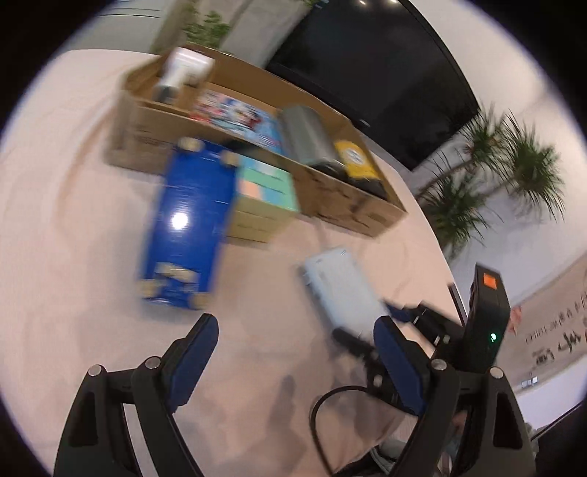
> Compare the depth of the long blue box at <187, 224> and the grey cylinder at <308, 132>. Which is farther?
The grey cylinder.
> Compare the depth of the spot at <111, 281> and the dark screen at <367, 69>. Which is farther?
The dark screen at <367, 69>.
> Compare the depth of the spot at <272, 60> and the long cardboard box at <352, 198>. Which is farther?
The spot at <272, 60>.
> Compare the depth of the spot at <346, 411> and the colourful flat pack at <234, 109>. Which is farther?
The colourful flat pack at <234, 109>.
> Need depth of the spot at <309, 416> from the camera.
17.2 cm.
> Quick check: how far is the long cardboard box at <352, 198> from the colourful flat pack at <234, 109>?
21.3 cm.
